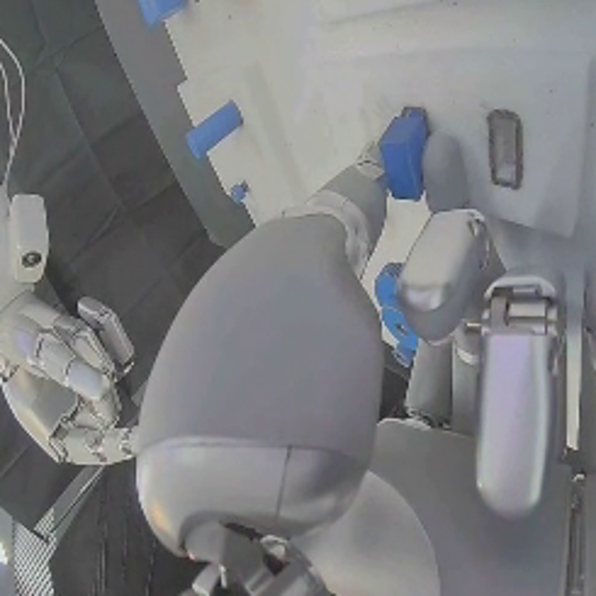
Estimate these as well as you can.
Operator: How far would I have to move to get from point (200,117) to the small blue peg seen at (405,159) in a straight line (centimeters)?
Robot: 24.0
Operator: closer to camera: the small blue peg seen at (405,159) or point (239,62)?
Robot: small blue peg seen at (405,159)
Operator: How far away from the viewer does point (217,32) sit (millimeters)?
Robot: 198
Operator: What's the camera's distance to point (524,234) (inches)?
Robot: 4.2
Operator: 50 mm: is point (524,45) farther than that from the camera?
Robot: Yes.
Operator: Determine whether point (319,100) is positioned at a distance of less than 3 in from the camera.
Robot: No.
